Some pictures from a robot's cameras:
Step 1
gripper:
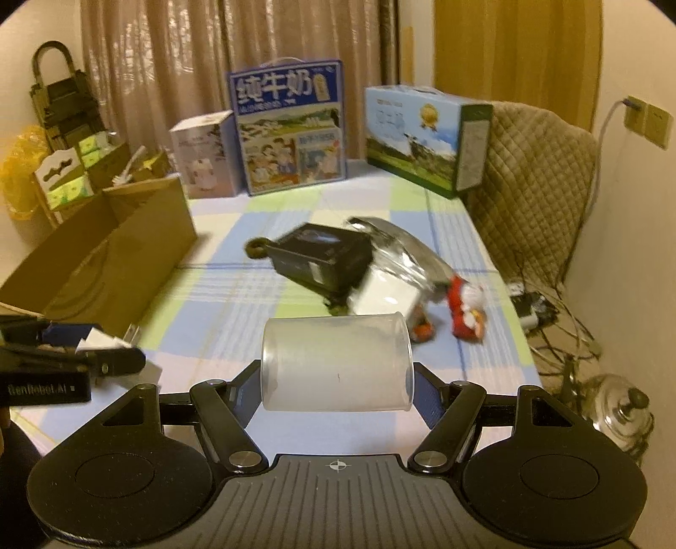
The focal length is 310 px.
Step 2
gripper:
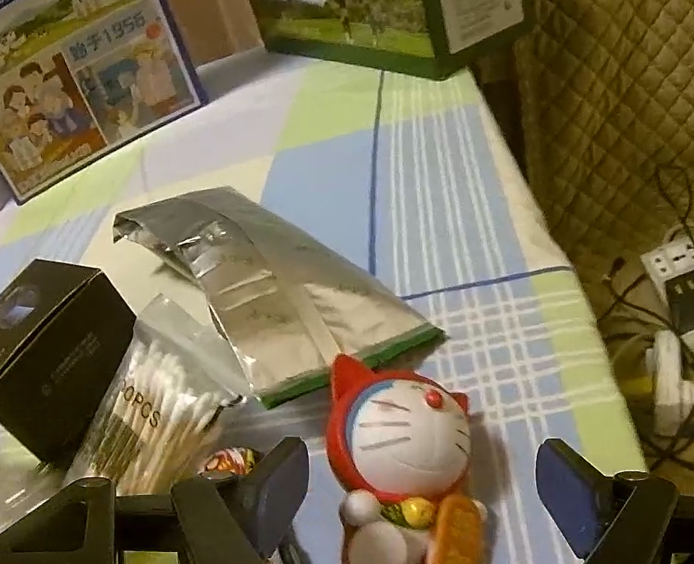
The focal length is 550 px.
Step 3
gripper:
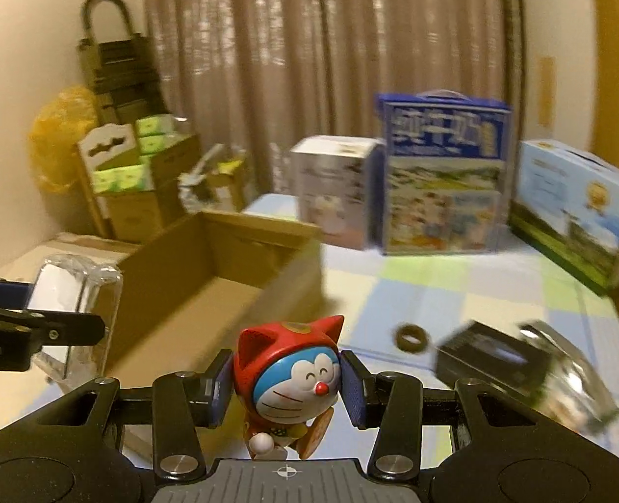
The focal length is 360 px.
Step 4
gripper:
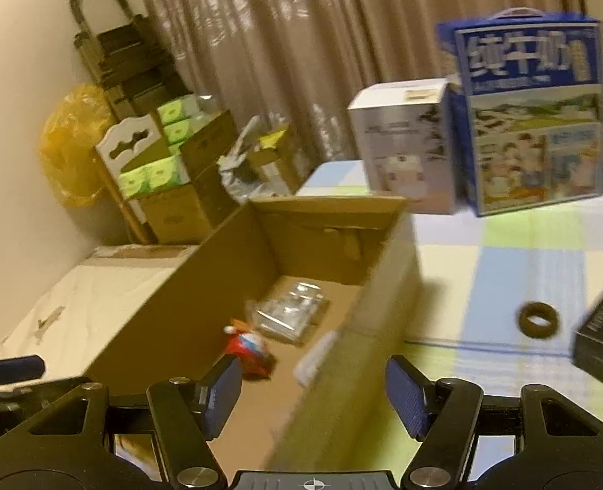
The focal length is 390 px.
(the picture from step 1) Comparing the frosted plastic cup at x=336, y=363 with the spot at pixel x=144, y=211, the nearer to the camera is the frosted plastic cup at x=336, y=363.
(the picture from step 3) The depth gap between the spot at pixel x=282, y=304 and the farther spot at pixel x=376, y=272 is 8 inches.
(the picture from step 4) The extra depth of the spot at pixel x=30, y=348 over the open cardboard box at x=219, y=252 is 26 inches.
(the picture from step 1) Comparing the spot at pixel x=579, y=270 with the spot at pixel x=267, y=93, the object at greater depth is the spot at pixel x=579, y=270.
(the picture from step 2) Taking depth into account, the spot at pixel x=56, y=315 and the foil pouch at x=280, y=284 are 4 inches apart.
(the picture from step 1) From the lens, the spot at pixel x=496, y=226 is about 31 inches away.
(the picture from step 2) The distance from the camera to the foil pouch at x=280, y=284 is 9 inches.
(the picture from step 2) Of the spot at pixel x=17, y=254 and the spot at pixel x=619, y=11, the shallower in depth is the spot at pixel x=17, y=254.
